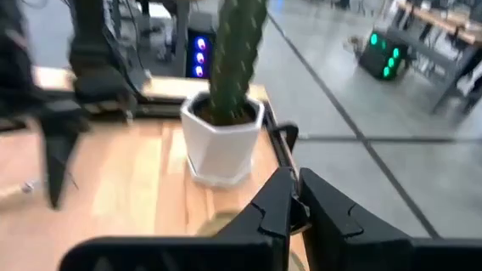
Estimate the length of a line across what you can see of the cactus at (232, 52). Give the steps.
True size ≈ 5.9 cm
Edges: (215, 50), (256, 56)
Apparent size = √((256 - 215)² + (56 - 50)²) = 41 px
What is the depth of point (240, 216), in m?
0.068
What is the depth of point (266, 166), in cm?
58.7
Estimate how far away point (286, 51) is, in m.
3.628
